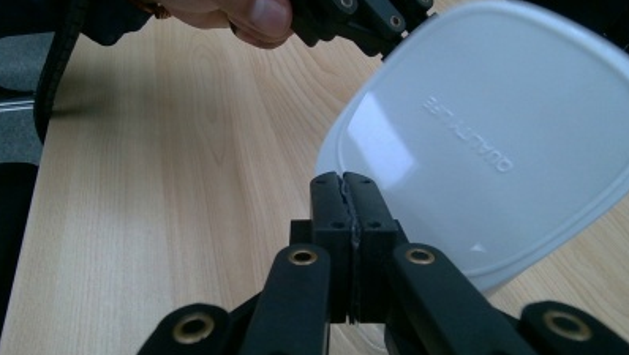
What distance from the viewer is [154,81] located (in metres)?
0.319

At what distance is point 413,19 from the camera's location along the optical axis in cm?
16.0

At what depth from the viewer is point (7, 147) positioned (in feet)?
3.601

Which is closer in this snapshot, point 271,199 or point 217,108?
point 271,199

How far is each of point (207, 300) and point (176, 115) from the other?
16.6 cm

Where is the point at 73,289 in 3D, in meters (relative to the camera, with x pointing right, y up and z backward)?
(-0.139, -0.065, -0.196)

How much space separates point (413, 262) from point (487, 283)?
0.053 m

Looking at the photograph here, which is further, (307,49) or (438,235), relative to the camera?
(307,49)

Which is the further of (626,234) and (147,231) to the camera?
(626,234)

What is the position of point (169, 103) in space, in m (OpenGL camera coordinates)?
(-0.129, 0.066, -0.303)

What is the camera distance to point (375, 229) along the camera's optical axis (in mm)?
81

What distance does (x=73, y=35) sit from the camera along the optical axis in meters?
0.219

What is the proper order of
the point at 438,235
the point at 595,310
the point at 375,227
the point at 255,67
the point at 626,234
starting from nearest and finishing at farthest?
the point at 375,227 < the point at 438,235 < the point at 595,310 < the point at 626,234 < the point at 255,67

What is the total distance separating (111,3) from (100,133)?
10.7cm

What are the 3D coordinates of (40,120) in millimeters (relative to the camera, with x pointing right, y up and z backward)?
(-225, 47, -277)

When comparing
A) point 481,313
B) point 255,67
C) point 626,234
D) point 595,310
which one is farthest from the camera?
point 255,67

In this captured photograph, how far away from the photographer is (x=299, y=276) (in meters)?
0.066

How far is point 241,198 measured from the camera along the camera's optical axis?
0.248 m

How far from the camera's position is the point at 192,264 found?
0.701 ft

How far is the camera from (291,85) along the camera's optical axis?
339 mm

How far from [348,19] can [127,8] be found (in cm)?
15.4

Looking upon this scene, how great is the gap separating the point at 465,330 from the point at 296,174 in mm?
220

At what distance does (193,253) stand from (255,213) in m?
0.048
